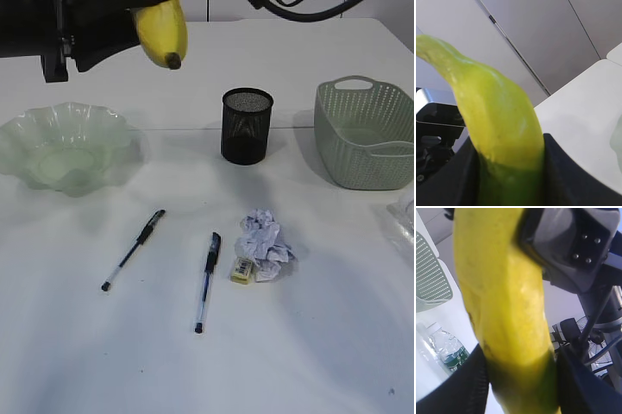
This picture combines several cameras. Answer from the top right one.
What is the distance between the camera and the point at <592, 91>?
679 millimeters
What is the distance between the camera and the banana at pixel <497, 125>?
91 millimeters
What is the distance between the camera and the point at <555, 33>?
1274 millimeters
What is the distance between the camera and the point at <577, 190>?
68 millimeters
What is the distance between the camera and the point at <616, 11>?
1272 millimeters
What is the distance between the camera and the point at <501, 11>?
1140 millimeters
